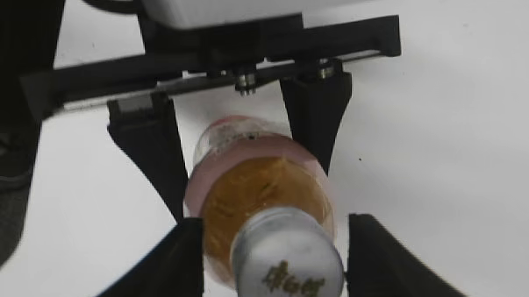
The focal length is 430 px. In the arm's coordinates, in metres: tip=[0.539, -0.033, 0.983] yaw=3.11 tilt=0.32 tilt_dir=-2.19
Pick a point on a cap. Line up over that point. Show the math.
Cap: at (287, 281)
Spot straight below the gripper: (278, 249)
Offset right in the image ~ -0.002 m
Offset up in the image ~ 0.001 m
Image right, in the arm's axes = (cos(yaw), sin(yaw)) = (cos(3.11), sin(3.11)) = (-1.000, 0.032)
Image up, in the arm's axes = (-sin(yaw), cos(yaw)) = (-0.032, -1.000)
Move = offset right * image right + offset up * image up = -0.002 * (-1.000, 0.032) + 0.001 * (-0.032, -1.000) = (0.002, -0.001) m
Target = tip + move = (0.539, -0.033) + (0.002, -0.001) = (0.541, -0.034) m
Length of the move = sqrt(0.002**2 + (-0.001)**2) = 0.002 m
Lined up before the move (within 0.02 m)? 0.002 < 0.02, so yes
